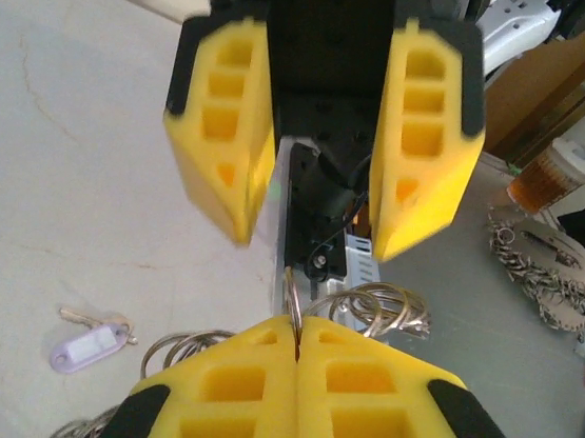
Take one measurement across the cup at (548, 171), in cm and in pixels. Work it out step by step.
Real size ≈ 7.9 cm
Endpoints: (535, 158), (569, 193)
Size in the image = √((569 − 535)² + (193 − 158)²) = 49 px
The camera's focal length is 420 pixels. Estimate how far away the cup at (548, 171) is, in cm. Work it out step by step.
Depth = focal length × real size ÷ size in the image = 420 × 7.9 ÷ 49 = 67.7 cm
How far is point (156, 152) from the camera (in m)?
0.445
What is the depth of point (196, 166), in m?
0.106
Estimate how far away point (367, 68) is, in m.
0.151
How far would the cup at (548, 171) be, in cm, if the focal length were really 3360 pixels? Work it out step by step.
Depth = focal length × real size ÷ size in the image = 3360 × 7.9 ÷ 49 = 541.7 cm
